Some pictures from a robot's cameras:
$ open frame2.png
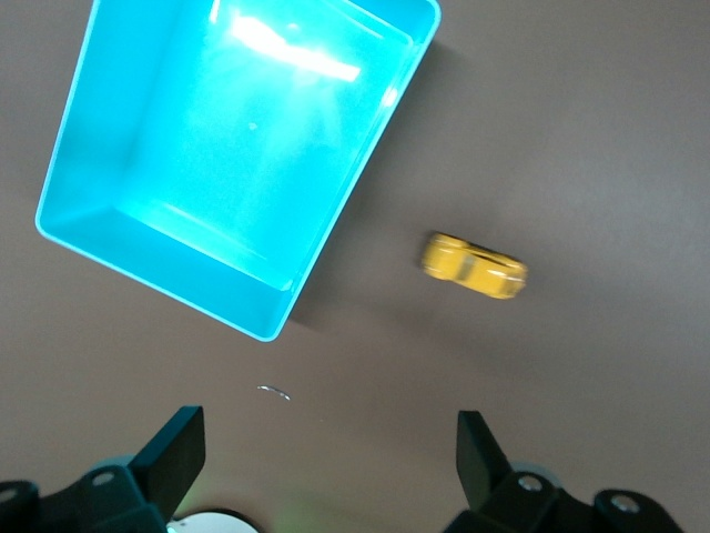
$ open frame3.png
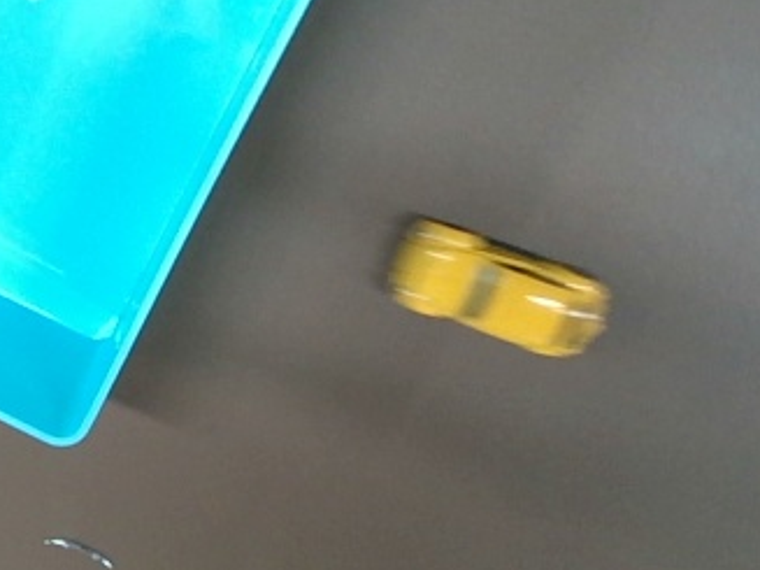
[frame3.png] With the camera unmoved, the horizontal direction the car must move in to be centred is left.
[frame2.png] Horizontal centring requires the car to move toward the left.
